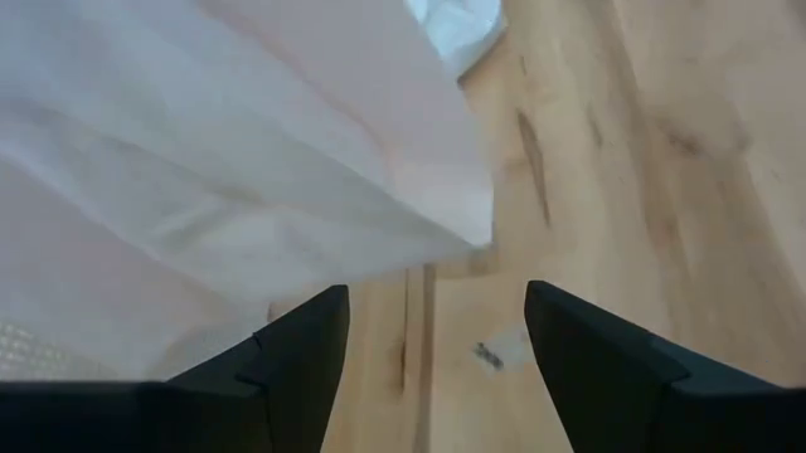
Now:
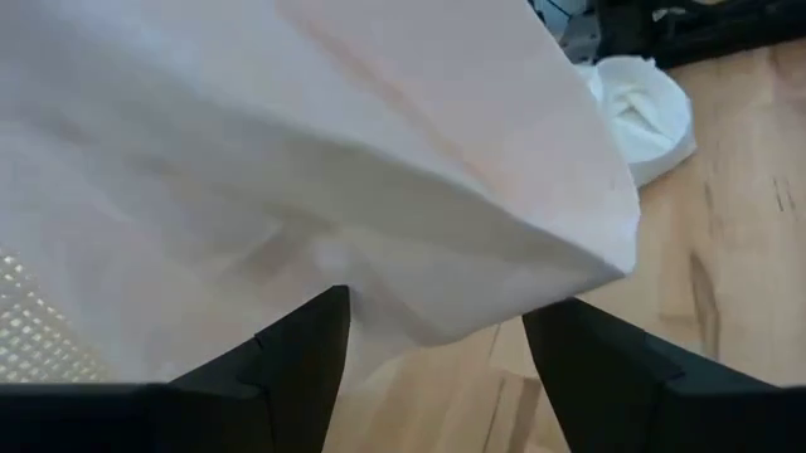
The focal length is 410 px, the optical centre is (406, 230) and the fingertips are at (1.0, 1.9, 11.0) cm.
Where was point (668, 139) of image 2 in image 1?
[486, 20]
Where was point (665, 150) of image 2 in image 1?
[485, 32]
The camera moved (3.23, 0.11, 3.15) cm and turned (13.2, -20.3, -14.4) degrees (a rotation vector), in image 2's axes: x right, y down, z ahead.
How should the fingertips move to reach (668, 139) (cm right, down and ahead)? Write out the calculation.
In image 1: (486, 20)
Lens distortion: small, but the parallax is too slight for a reliable depth
Estimated depth ≈ 28.1 cm
Right of the camera ≈ 18.2 cm
Down from the camera ≈ -6.4 cm
From the fingertips = (right, down, depth) − fingertips = (18.2, -6.4, 28.1) − (1.0, 1.9, 11.0) = (17.2, -8.3, 17.1) cm
Between the fingers? no
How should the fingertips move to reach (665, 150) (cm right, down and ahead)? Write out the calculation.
In image 1: (485, 32)
Lens distortion: small, but the parallax is too slight for a reliable depth
Estimated depth ≈ 27.3 cm
Right of the camera ≈ 17.5 cm
Down from the camera ≈ -5.4 cm
From the fingertips = (right, down, depth) − fingertips = (17.5, -5.4, 27.3) − (1.0, 1.9, 11.0) = (16.5, -7.3, 16.3) cm
Between the fingers? no
